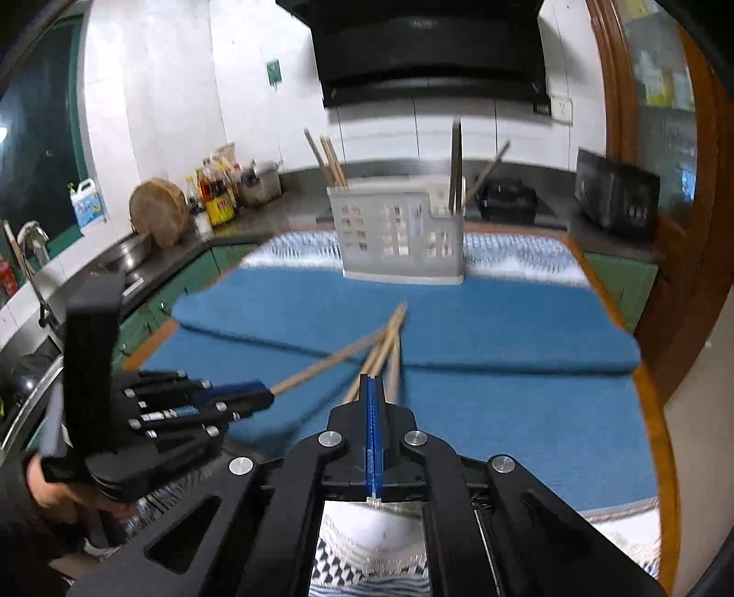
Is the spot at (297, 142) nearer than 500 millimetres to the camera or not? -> No
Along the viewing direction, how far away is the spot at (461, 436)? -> 220 millimetres
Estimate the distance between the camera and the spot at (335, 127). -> 1040 millimetres
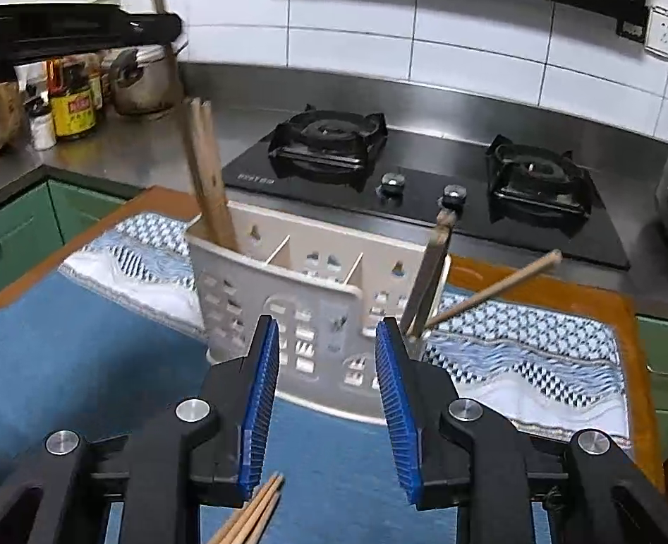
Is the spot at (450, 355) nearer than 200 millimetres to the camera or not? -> No
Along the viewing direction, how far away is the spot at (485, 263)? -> 572 millimetres
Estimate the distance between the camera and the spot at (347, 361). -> 320 millimetres
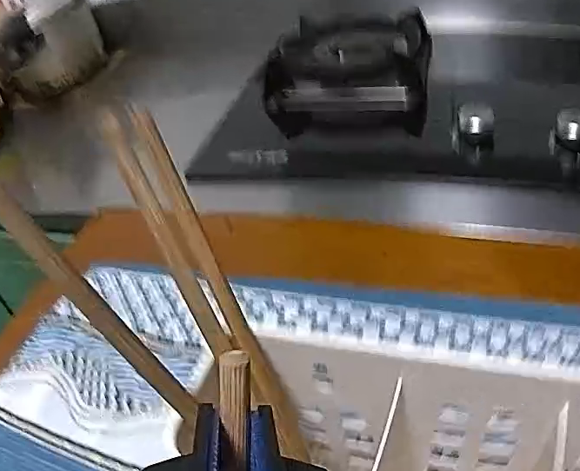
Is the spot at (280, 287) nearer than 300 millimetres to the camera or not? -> No
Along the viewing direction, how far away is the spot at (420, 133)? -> 583 millimetres
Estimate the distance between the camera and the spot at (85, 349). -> 396 millimetres
